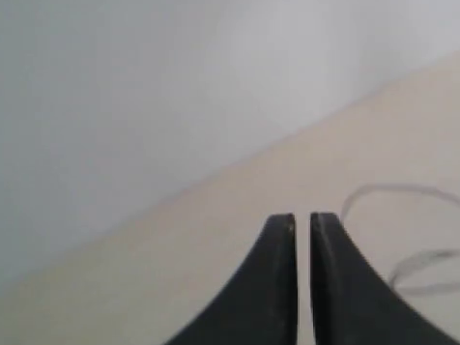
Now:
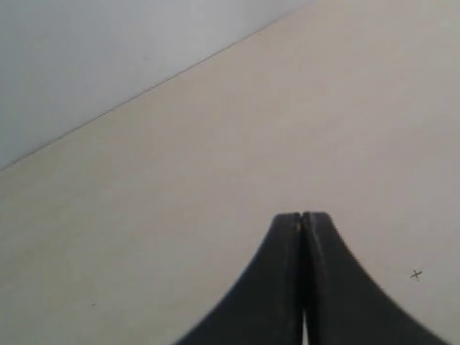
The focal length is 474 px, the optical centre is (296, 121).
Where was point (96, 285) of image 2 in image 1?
hidden
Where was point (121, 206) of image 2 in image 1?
[246, 226]
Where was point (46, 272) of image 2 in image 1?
[186, 275]
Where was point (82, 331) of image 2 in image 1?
hidden
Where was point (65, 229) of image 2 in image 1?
[201, 241]
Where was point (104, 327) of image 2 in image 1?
hidden
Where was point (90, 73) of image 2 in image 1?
[227, 113]
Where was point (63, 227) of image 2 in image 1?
[199, 239]
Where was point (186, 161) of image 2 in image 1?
[301, 193]
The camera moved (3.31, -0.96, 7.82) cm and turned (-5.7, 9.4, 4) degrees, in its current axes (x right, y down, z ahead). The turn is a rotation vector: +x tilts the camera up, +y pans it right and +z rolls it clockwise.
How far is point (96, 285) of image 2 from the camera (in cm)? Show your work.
Same point in image 1: hidden, so can't triangulate
Estimated depth ≈ 43.8 cm
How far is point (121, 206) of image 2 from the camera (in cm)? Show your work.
Same point in image 1: (246, 226)
Lens distortion: small
Without the rotation = (246, 226) rotated by (5.7, -9.4, -4) degrees = (173, 186)
Parallax in x = 173 − 121 = 52 px
Pixels from centre = 173 − 296 = -123 px
Depth = (focal length × move right − pixels from centre × move ahead) / parallax = (474 × 3.31 − (-123) × 7.82) / 52 = (1568.94 − (-961.86)) / 52 = 2530.8 / 52 = 48.7 cm
